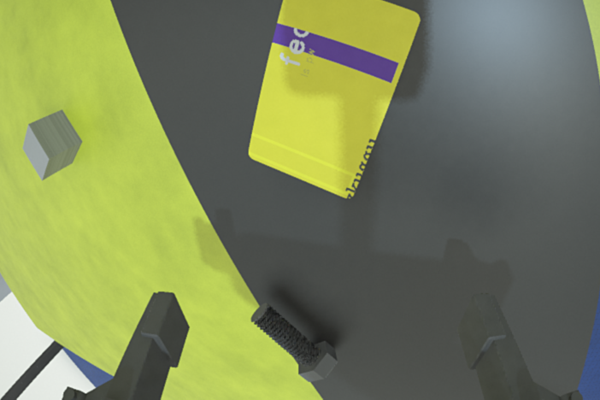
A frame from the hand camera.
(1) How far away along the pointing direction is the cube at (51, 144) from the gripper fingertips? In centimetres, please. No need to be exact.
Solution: That'd be 9 centimetres.
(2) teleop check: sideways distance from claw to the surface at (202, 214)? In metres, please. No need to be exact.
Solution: Estimate: 0.07 metres to the left.
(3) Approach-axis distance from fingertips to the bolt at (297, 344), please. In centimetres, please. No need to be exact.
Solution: About 4 centimetres along the axis.
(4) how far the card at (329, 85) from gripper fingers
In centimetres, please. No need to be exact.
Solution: About 9 centimetres from the card at (329, 85).
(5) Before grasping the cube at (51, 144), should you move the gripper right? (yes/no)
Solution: No.
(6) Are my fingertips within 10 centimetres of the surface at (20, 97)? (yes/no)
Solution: No.
